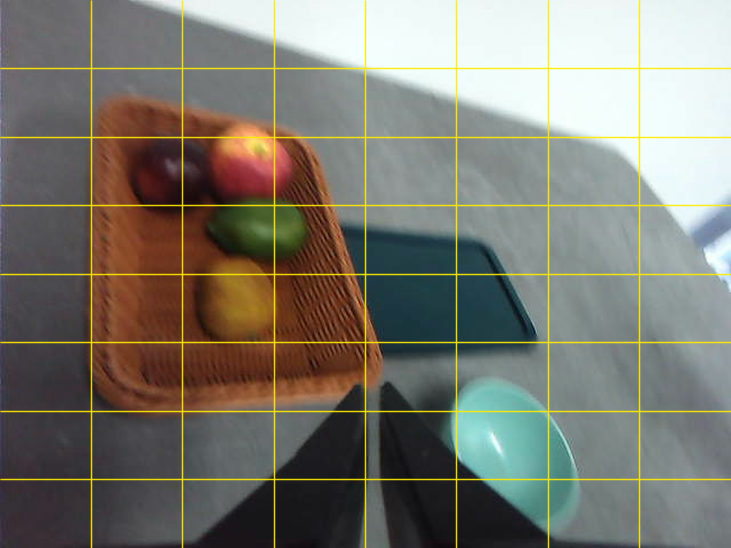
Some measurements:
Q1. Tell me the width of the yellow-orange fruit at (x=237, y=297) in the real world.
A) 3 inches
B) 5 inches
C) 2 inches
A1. C) 2 inches

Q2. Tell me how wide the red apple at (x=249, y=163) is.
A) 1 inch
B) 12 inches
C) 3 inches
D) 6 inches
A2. C) 3 inches

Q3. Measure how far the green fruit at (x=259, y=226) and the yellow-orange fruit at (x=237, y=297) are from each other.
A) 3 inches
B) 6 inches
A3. A) 3 inches

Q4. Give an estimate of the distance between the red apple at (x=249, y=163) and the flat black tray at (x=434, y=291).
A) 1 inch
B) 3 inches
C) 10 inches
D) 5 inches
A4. C) 10 inches

